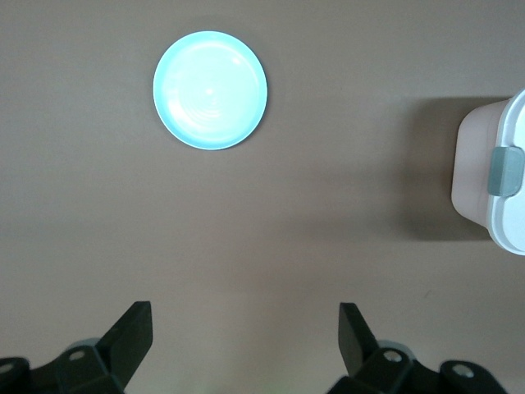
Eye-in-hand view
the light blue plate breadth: 185mm
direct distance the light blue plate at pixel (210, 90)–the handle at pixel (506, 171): 446mm
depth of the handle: 410mm
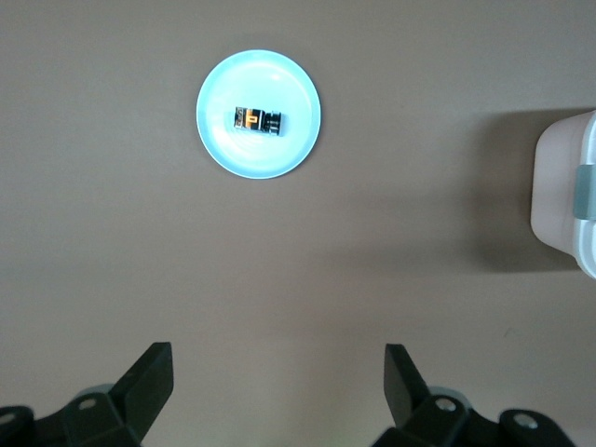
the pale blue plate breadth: 185mm
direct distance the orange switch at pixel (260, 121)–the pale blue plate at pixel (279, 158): 66mm
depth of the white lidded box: 490mm
